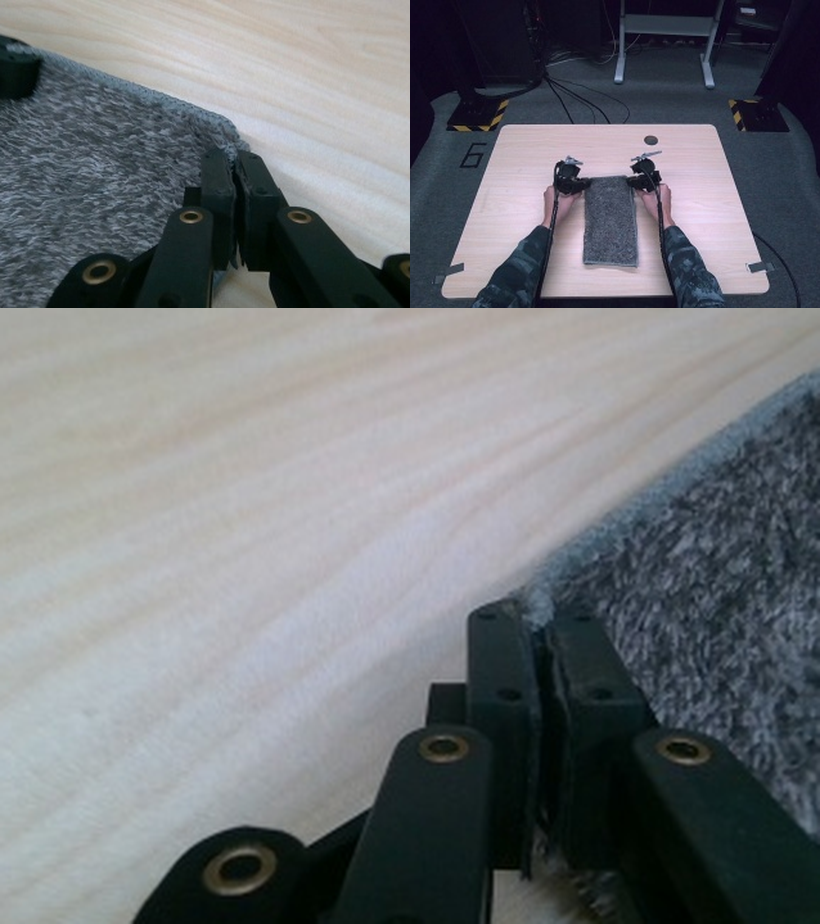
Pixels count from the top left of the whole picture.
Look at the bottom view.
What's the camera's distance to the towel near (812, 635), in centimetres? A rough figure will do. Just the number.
11

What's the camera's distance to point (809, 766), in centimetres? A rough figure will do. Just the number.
9

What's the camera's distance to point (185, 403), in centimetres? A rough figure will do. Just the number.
15

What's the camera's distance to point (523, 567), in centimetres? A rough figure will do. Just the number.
14

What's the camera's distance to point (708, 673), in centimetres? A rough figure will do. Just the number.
10

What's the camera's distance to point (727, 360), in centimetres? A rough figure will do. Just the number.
18

